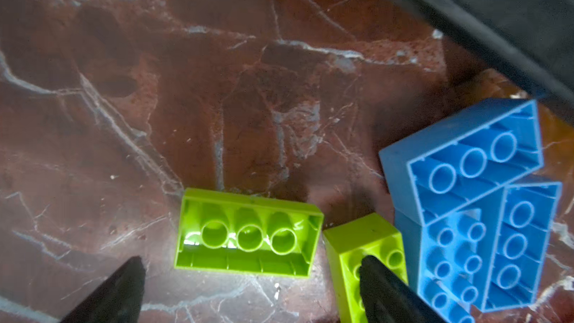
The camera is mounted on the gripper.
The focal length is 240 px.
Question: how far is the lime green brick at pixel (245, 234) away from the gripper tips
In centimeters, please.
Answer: 2 cm

